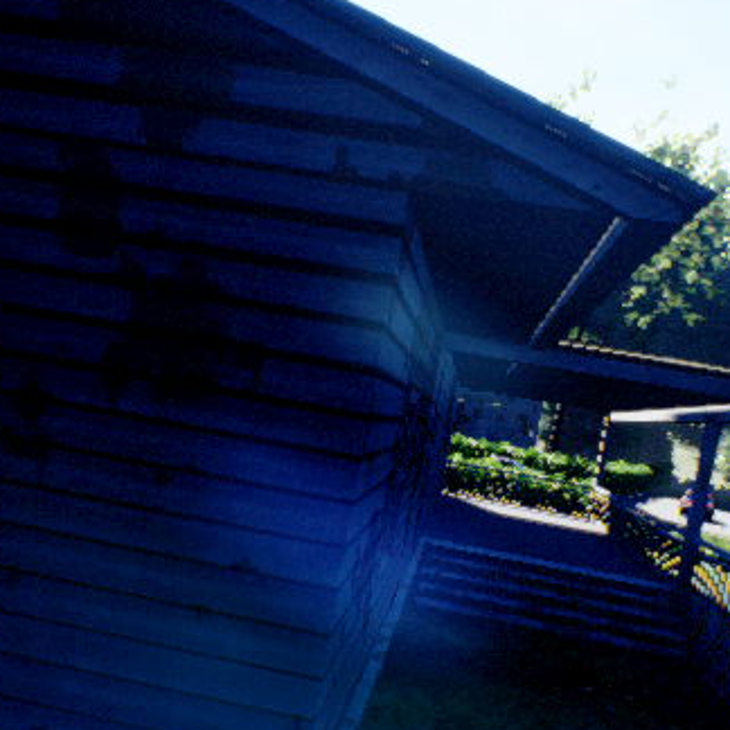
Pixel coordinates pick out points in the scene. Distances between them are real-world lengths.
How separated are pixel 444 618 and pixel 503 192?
31.5 feet

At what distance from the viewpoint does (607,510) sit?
66.9 feet

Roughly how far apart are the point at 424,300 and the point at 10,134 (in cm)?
296

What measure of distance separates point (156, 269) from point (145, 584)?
1.67 metres

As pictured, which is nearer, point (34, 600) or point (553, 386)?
point (34, 600)

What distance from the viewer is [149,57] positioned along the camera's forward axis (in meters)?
4.03

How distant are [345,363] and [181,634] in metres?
1.68

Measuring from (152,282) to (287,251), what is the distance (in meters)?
0.74

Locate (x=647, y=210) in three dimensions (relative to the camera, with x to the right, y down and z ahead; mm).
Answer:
(1203, -643, 3075)

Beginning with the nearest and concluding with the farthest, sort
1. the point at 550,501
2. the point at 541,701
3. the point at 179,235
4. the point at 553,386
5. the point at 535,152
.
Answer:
1. the point at 535,152
2. the point at 179,235
3. the point at 541,701
4. the point at 553,386
5. the point at 550,501

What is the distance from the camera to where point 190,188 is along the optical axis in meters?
3.94

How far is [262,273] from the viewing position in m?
3.84

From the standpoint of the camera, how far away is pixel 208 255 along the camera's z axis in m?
3.89

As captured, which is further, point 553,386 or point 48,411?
point 553,386

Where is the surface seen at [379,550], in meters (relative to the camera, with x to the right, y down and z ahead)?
(0.12, 1.48, 5.58)

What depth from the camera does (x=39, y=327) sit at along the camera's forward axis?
4001 mm

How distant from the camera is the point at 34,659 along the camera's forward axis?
3.86 m

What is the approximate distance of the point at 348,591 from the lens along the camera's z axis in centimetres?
408

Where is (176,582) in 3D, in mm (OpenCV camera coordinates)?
(-990, 1161, 3776)

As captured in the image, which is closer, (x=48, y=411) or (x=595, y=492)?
(x=48, y=411)

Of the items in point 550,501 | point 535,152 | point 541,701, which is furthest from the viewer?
point 550,501

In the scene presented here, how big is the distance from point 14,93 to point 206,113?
1070mm

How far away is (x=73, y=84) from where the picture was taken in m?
4.08
